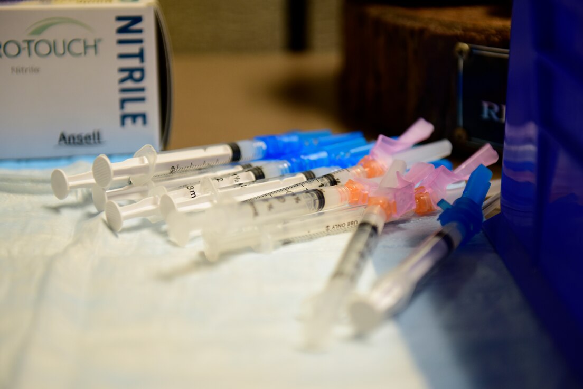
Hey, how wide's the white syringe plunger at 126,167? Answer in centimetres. The physical width of the white syringe plunger at 126,167 comes out to 1.1 cm.
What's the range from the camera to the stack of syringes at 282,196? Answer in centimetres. By my estimate, the stack of syringes at 282,196 is 36.6 cm from the camera.
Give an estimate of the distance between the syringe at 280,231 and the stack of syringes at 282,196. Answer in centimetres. Taking depth into account, the syringe at 280,231 and the stack of syringes at 282,196 are 1.5 cm apart.
